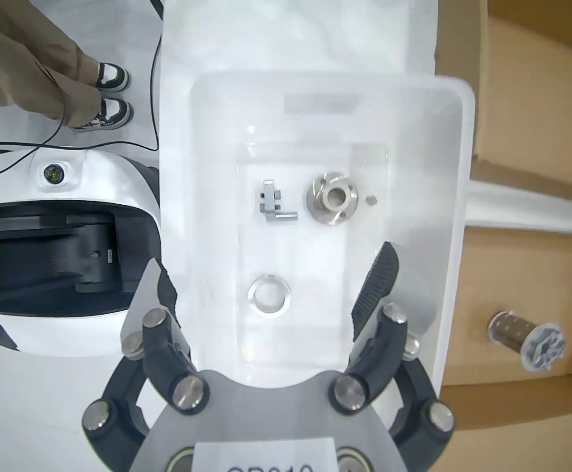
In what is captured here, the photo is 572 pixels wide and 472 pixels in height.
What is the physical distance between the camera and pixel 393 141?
0.235 m

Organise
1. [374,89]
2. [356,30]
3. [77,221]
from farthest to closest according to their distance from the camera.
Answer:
[77,221], [356,30], [374,89]

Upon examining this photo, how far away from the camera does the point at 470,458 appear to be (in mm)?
195

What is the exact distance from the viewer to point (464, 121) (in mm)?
135

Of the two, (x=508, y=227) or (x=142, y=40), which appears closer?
(x=508, y=227)

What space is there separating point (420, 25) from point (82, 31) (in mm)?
1399

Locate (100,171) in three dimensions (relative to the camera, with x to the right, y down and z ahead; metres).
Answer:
(-0.423, -0.166, 0.499)

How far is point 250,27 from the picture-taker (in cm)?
22.8

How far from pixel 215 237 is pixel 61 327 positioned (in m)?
0.566

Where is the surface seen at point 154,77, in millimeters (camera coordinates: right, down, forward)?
(-542, -722, 894)

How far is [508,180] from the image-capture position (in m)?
0.209

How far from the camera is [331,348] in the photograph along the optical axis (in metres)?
0.261

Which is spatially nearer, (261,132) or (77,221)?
(261,132)

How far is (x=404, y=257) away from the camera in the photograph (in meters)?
0.087

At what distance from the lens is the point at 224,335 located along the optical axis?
263 mm

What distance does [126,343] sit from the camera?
0.078m

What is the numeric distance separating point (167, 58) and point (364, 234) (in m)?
0.306

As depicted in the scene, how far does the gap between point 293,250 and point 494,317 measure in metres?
0.254

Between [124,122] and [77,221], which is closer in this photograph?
[77,221]

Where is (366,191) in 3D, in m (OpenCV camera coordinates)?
(0.100, -0.055, 0.243)

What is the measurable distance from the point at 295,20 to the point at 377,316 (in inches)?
12.53

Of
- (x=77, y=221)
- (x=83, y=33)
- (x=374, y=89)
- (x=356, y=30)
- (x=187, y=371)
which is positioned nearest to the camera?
(x=187, y=371)

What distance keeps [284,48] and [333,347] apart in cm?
35.2
